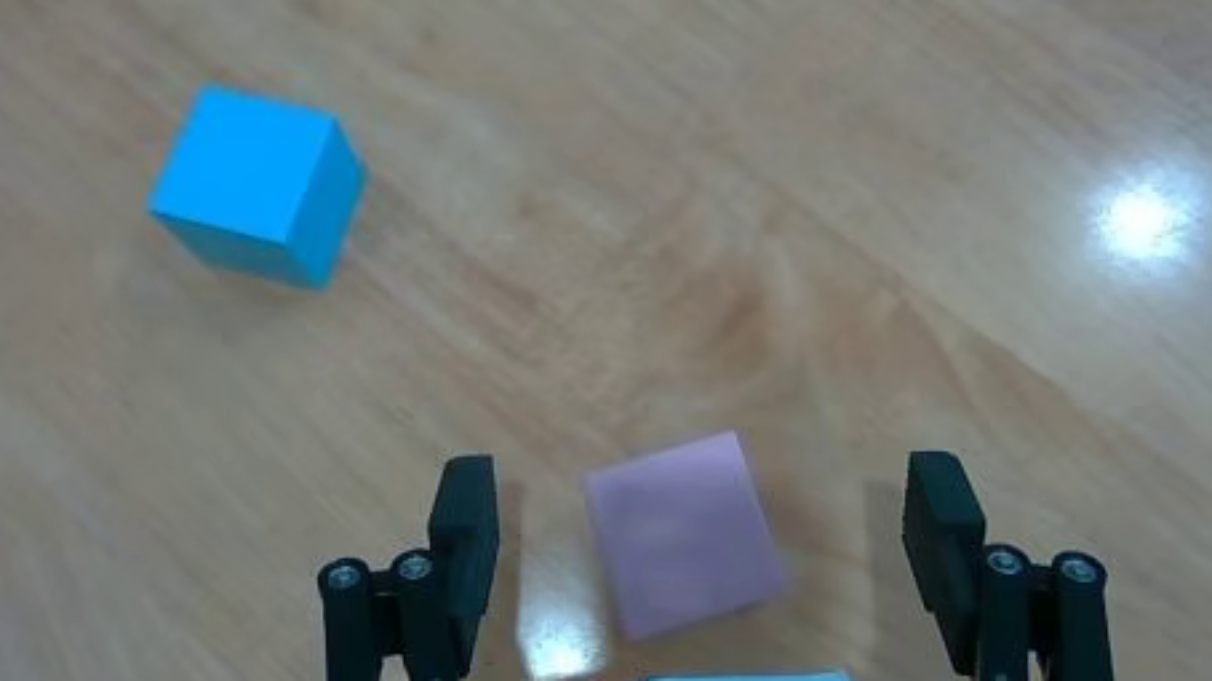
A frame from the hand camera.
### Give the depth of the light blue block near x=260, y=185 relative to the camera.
Roughly 213 millimetres.

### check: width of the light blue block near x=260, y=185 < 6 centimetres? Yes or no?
Yes

